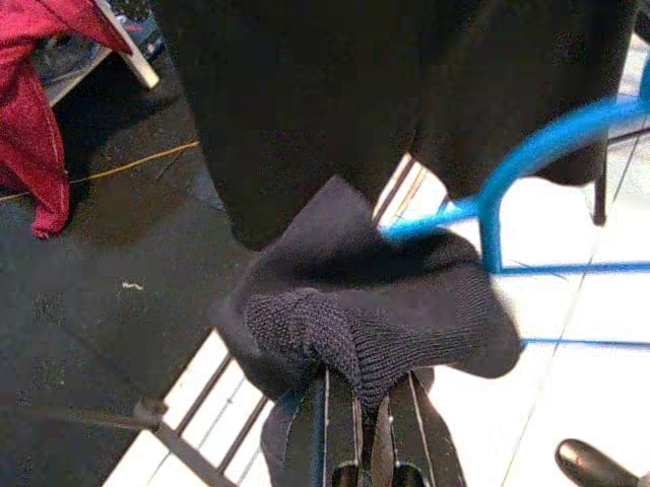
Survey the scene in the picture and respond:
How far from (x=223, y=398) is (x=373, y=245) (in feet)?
2.79

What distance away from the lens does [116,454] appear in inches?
34.08

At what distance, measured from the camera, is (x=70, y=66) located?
1201 millimetres

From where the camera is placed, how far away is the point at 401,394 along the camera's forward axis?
0.255ft

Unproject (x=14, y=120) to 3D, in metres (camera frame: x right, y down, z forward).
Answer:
(-0.760, -0.310, 0.986)

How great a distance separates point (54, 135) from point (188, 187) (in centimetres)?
35.4

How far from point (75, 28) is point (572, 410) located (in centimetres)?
139.5

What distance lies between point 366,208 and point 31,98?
1182 millimetres

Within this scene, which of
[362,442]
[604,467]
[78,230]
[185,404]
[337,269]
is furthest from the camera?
[78,230]

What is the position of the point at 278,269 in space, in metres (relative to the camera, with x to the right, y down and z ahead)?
(-0.015, 0.007, 0.129)

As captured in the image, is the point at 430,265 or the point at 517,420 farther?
the point at 517,420

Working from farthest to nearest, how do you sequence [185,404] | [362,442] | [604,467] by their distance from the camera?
[185,404] > [604,467] > [362,442]

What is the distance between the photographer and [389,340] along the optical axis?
82 mm

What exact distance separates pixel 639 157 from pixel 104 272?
1352mm

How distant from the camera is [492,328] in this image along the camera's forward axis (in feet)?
0.35

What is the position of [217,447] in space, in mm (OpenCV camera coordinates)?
(-223, 410, 831)

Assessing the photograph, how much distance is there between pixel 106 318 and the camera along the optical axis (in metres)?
1.02

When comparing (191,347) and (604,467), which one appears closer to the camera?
(604,467)

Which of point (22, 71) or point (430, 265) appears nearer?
point (430, 265)

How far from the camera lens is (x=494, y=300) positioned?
11.5cm

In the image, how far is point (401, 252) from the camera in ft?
0.43

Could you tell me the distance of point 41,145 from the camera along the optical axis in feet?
3.43

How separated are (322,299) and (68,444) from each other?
3.502 feet
